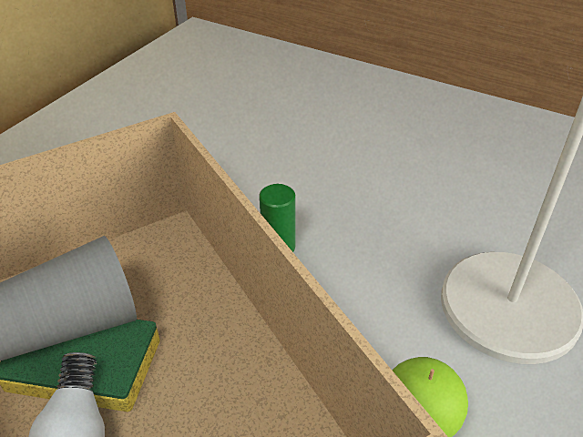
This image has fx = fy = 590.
* **the bulb located at (71, 402) depth:** 16 in.
* **excess range of the cylinder located at (280, 211) relative to the spot at (30, 347):** 4 in.
* **camera proximity the spot at (57, 360) vs the spot at (393, 388):** The spot at (393, 388).
* **camera-to-spot at (144, 432) distance:** 18 in.
* **nearest to cam (the spot at (84, 104)|the spot at (538, 289)):** The spot at (538, 289).
